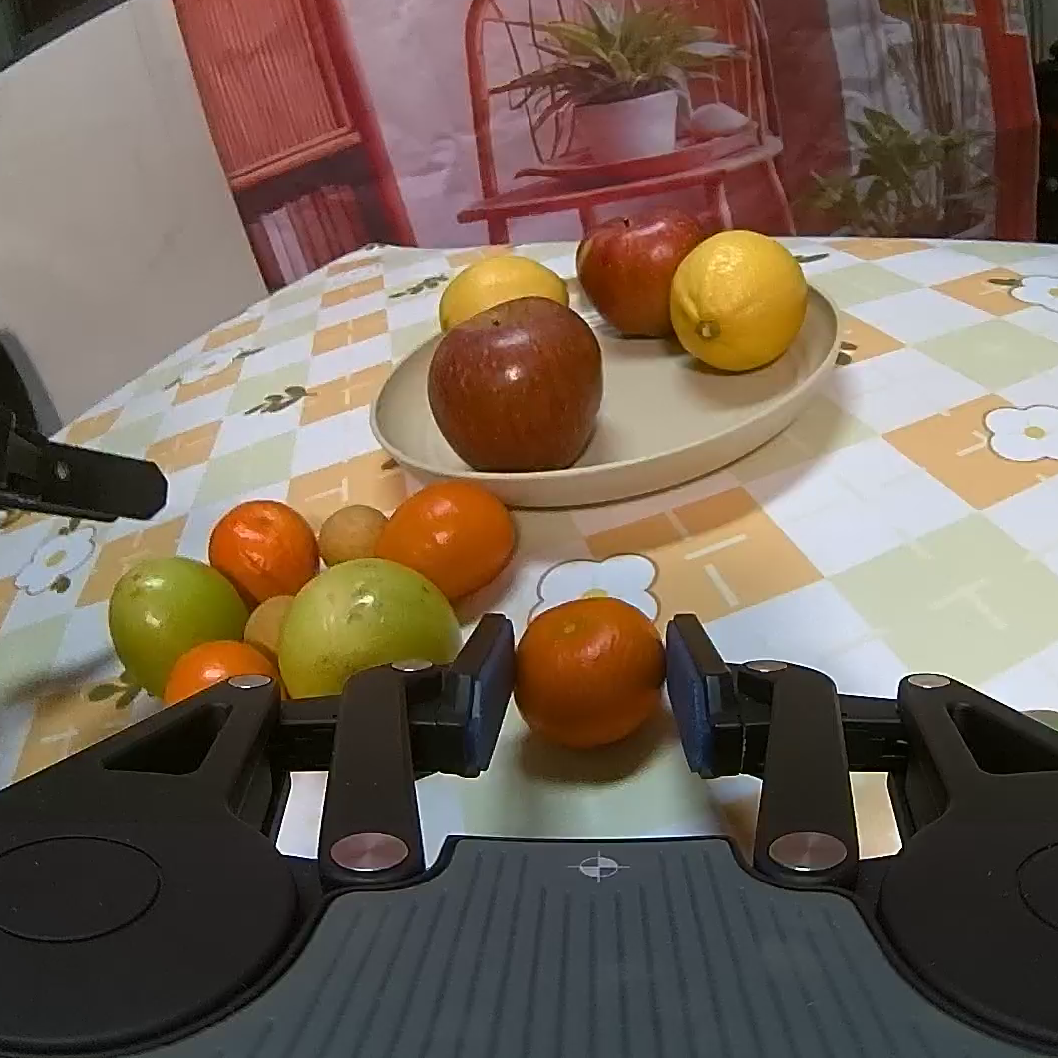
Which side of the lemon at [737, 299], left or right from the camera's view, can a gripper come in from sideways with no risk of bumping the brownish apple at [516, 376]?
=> Right
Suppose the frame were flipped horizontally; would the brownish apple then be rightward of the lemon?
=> Yes
